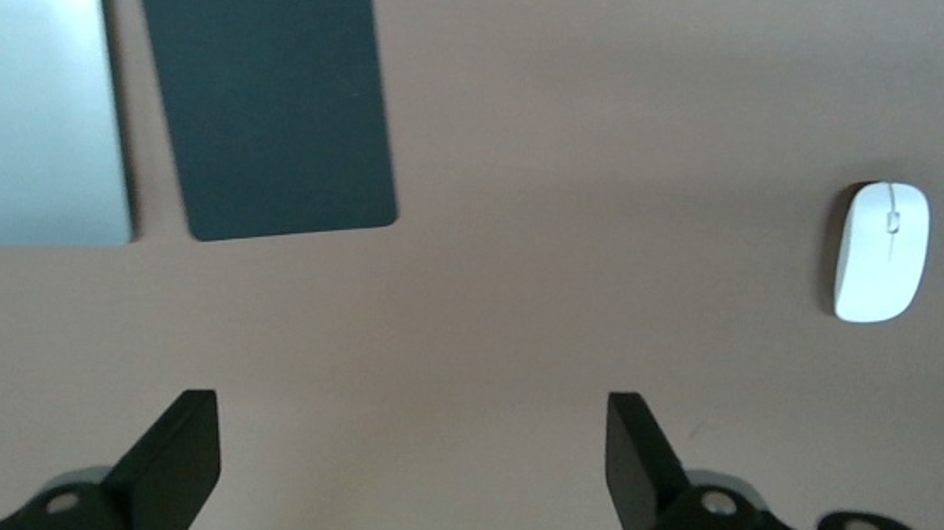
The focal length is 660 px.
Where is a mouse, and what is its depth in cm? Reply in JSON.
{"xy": [885, 237], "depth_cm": 48.0}
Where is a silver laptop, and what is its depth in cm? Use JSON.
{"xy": [11, 120], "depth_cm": 47.5}
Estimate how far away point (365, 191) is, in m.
0.498
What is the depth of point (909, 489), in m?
0.570
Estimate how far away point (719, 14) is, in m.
0.465
